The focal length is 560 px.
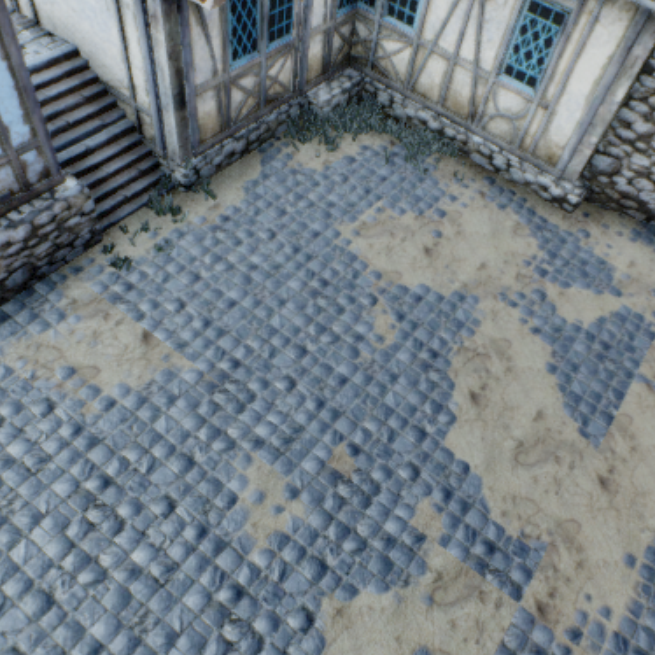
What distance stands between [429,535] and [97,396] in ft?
14.6

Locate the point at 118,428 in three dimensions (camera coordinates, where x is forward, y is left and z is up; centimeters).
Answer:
(683, 254, -125)

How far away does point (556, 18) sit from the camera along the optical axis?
907 cm

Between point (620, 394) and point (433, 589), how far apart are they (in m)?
4.20

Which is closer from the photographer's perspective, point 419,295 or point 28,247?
point 28,247

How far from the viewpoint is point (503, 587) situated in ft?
20.0

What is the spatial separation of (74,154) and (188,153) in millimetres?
1660

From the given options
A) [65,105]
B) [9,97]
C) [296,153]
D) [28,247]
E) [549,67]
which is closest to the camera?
[9,97]

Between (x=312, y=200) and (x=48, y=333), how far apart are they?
4.68 meters

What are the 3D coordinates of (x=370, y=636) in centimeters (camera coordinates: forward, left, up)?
(563, -46, -330)

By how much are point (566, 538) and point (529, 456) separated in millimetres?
1130

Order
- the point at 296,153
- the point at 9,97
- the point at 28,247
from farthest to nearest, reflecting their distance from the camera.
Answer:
the point at 296,153, the point at 28,247, the point at 9,97

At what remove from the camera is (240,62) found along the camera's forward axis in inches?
366

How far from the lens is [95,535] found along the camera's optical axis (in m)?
6.01

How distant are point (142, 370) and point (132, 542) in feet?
7.42

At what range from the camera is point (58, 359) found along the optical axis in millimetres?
7340

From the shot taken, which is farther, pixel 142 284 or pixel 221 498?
pixel 142 284

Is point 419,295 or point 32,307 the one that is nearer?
point 32,307

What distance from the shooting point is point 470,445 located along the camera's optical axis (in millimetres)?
7213

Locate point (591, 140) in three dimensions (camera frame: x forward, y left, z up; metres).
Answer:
(9.81, -4.52, 3.13)

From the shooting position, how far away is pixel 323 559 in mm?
6090

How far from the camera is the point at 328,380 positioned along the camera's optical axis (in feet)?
24.9

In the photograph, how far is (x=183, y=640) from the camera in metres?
5.44
